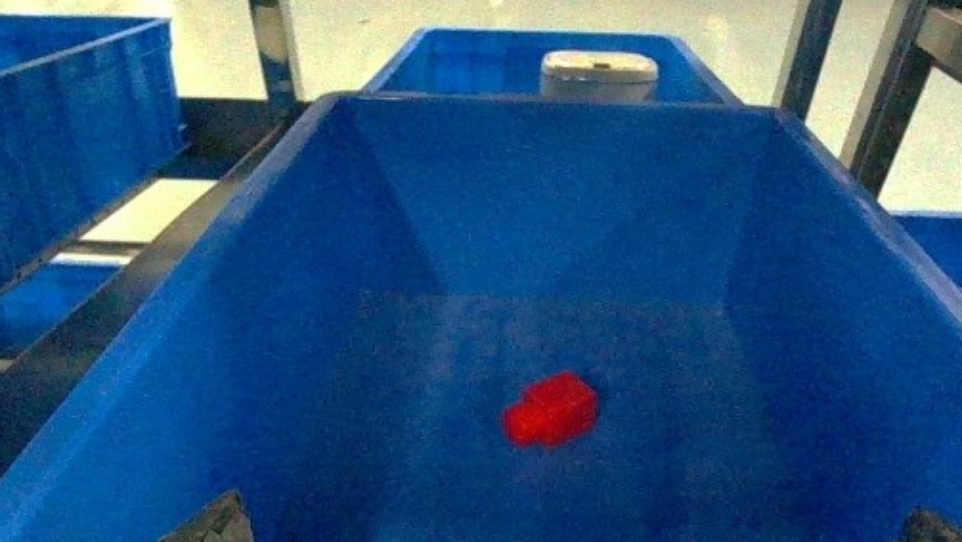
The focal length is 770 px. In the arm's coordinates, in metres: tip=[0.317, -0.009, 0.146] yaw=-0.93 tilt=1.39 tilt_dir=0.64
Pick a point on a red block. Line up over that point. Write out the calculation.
Red block: at (551, 408)
Going straight down, the gripper lands: below the image
Offset right in the image ≈ 0.017 m
Offset up in the image ≈ 0.287 m
Image right, in the arm's axes = (cos(yaw), sin(yaw)) = (cos(-0.93), sin(-0.93)) = (0.598, -0.802)
Image up, in the arm's axes = (-sin(yaw), cos(yaw)) = (0.802, 0.598)
Move = offset right · image right + offset up · image up = 0.017 · (0.598, -0.802) + 0.287 · (0.802, 0.598) = (0.240, 0.158) m
New position = tip + move = (0.317, -0.009) + (0.240, 0.158) = (0.557, 0.149) m
Distance to move = √(0.240² + 0.158²) = 0.287 m
Already lined up (within 0.02 m)? 0.287 ≥ 0.02, so no
